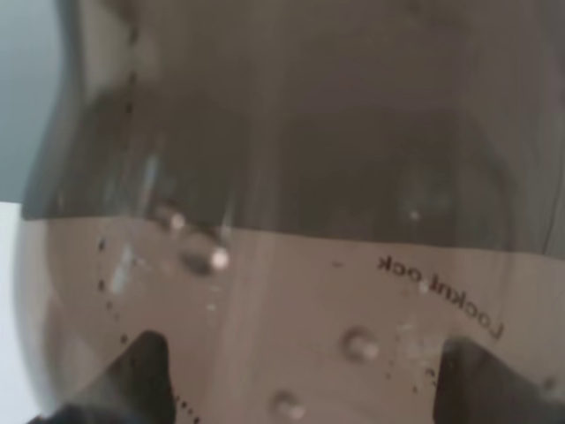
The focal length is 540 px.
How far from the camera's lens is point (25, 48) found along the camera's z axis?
0.418 metres
